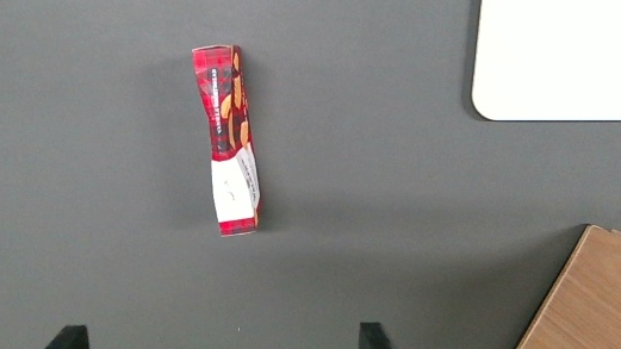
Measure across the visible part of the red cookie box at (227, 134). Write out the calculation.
Physical span ≈ 21.1 cm
Opposite edges: (214, 45), (243, 232)
Span in pixels = √((243 - 214)² + (232 - 45)²) = 189 px
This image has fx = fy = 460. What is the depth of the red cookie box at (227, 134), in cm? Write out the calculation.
Distance = focal length · physical span / span in pixels = 460 · 21.1 / 189 = 51.4 cm
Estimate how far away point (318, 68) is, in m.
0.584
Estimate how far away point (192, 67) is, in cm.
58.7
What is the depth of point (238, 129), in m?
0.547
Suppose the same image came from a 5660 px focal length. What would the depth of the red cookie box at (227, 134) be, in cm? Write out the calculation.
Distance = focal length · physical span / span in pixels = 5660 · 21.1 / 189 = 631.9 cm
